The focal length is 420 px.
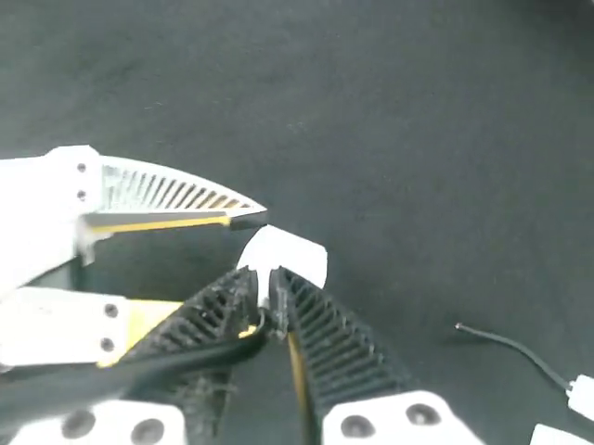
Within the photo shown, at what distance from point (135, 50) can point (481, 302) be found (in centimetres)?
30.8

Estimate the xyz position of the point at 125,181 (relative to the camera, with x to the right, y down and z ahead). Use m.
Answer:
(-0.062, -0.013, 0.157)

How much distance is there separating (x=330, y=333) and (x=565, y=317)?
31.3 cm

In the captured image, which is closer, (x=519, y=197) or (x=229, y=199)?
(x=229, y=199)

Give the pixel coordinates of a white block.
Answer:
(295, 255)

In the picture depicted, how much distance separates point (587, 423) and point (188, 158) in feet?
1.21

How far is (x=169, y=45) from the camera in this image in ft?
0.95

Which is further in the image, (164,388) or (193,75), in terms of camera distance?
(193,75)

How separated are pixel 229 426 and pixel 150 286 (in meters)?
0.11

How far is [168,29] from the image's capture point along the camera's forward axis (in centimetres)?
29.0

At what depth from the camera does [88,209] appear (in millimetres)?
145

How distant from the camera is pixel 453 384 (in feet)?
1.04

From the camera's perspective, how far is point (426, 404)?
0.248 feet

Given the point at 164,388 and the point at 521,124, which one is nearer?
the point at 164,388

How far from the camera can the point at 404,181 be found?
1.028 feet

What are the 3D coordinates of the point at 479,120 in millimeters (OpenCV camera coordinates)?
(143, -73, 324)

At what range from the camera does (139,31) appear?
287 mm

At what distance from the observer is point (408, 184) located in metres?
0.31
